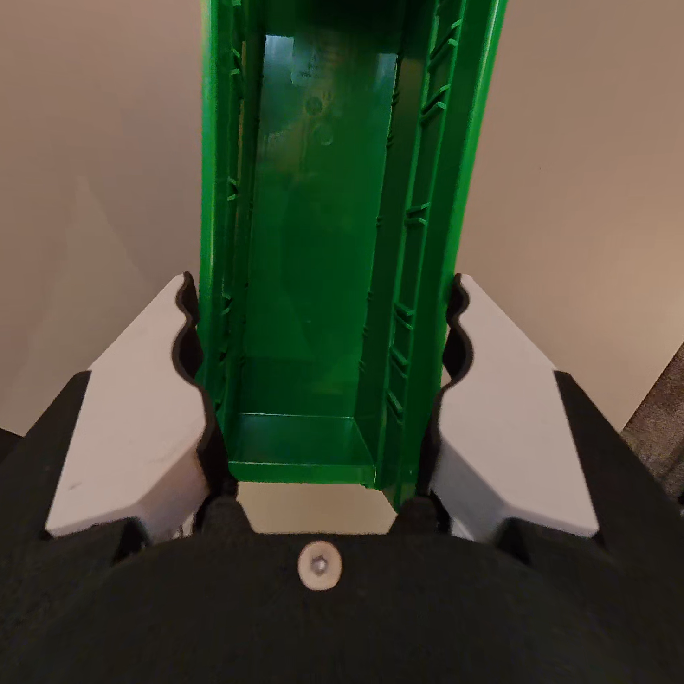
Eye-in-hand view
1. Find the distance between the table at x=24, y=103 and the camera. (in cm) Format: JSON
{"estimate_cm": 22}
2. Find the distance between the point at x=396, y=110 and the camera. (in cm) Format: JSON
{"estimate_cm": 18}
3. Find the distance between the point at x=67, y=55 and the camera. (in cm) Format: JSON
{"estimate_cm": 22}
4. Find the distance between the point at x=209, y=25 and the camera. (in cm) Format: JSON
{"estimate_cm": 11}
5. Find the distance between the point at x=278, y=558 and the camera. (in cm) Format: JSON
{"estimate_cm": 5}
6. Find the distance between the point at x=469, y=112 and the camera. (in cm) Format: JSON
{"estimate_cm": 12}
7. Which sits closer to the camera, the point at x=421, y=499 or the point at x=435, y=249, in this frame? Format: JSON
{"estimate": "point at x=421, y=499"}
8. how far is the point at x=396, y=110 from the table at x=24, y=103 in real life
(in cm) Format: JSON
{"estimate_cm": 25}
